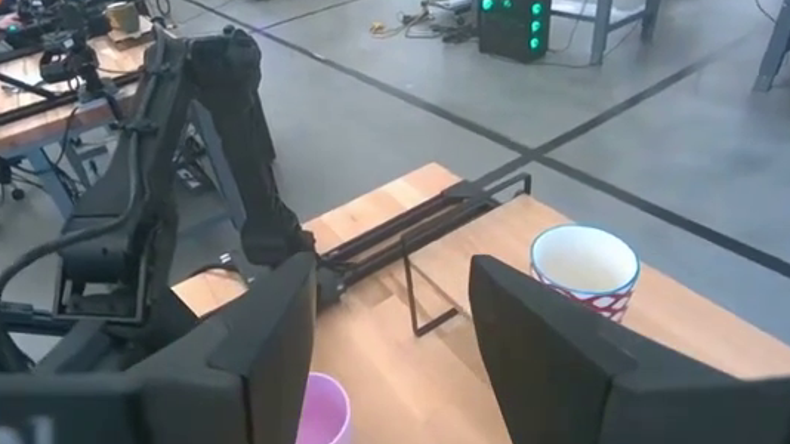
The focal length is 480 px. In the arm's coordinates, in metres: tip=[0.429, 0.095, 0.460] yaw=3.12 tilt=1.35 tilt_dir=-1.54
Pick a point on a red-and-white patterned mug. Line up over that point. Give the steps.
Red-and-white patterned mug: pixel (585, 264)
Where the gripper would land: below the picture
Gap right in the picture ≈ 0.139 m
Gap up in the picture ≈ 0.230 m
Picture right, in the arm's axes = (cos(yaw), sin(yaw)) = (cos(3.12), sin(3.12)) = (-1.000, 0.022)
Picture up, in the arm's axes = (-sin(yaw), cos(yaw)) = (-0.022, -1.000)
Move = gap right · picture right + gap up · picture up = 0.139 · (-1.000, 0.022) + 0.230 · (-0.022, -1.000) = (-0.144, -0.227) m
New position = tip + move = (0.429, 0.095) + (-0.144, -0.227) = (0.285, -0.132) m
Length of the move = √((-0.144)² + (-0.227)²) = 0.269 m
Lined up already (within 0.02 m)? 0.269 ≥ 0.02, so no
